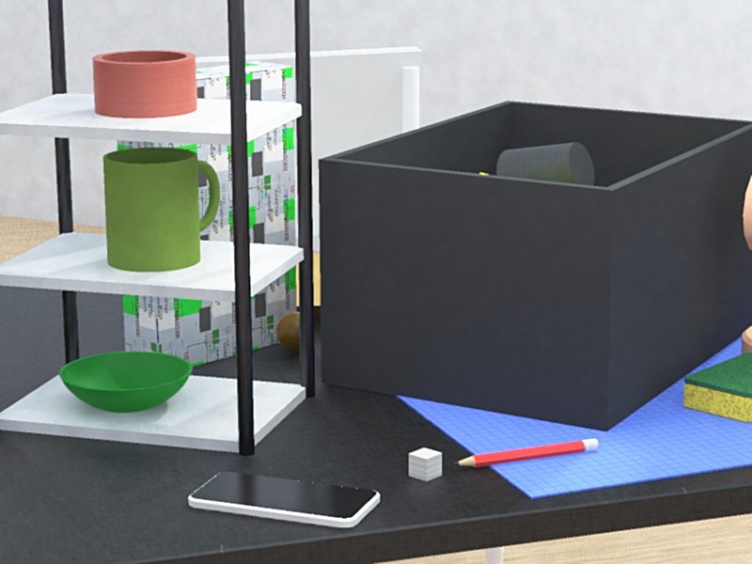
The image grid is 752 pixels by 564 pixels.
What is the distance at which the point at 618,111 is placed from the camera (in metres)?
2.028

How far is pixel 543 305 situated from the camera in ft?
5.518

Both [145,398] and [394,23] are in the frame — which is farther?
[394,23]

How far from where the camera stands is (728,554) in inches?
125.28

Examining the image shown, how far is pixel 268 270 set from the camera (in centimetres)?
166.9

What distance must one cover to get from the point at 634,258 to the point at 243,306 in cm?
35.7

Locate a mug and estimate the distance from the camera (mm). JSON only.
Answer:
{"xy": [155, 208], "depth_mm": 1650}

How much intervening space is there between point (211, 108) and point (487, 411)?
0.375m

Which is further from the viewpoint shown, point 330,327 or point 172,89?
point 330,327

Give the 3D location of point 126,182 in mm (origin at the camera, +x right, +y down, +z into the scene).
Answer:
(-219, -87, 1647)

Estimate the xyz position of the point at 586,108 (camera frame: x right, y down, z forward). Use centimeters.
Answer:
(22.9, -18.9, 204.8)

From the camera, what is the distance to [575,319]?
5.474ft

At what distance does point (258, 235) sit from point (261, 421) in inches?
11.30

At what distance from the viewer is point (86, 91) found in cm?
555.4

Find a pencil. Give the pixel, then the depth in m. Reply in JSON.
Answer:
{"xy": [530, 453], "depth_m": 1.604}

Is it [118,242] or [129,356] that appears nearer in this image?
[118,242]

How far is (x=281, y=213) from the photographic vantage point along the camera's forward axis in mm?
1932

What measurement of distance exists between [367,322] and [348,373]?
0.058 meters

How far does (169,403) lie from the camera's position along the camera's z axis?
173.6cm
